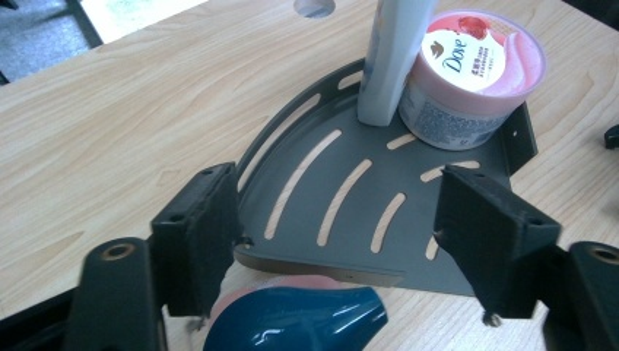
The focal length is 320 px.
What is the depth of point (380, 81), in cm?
23.3
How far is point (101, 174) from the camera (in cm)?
26.5
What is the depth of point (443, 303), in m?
0.22
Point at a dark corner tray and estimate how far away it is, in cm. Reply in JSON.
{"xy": [314, 122], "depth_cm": 29.0}
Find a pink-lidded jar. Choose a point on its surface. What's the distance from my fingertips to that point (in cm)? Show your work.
Where the fingertips would meet: pixel (336, 196), depth ~ 11.4 cm
Pink-lidded jar: pixel (478, 70), depth ~ 22.8 cm
Forward = object depth - fingertip depth = 22.8 - 11.4 = 11.4 cm
Right of the fingertips ~ 11.2 cm
Down from the fingertips ~ -8.3 cm
Distance = sqrt(forward**2 + right**2 + down**2) = sqrt(11.4**2 + 11.2**2 + (-8.3)**2) = 18.0 cm
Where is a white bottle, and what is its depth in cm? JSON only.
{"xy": [403, 18], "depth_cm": 18.6}
